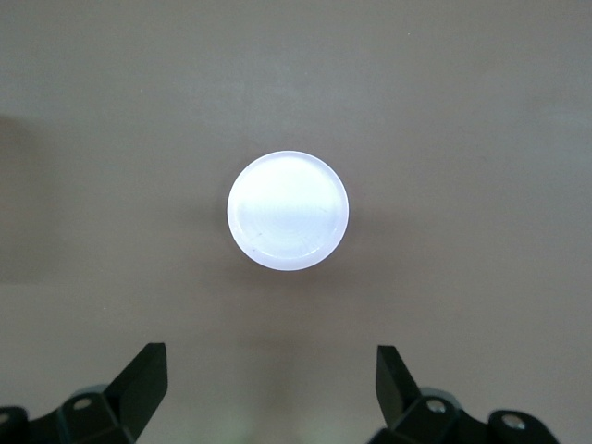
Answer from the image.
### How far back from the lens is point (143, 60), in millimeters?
Approximately 517 millimeters.

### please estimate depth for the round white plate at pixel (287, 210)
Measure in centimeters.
Looks like 55.9 centimeters.

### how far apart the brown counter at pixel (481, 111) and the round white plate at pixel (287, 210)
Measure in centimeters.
Looks like 33.5 centimeters.

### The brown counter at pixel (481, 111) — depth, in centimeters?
54.6 centimeters from the camera.

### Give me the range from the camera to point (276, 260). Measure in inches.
It's 22.3 inches away.

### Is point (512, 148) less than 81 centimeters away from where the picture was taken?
Yes

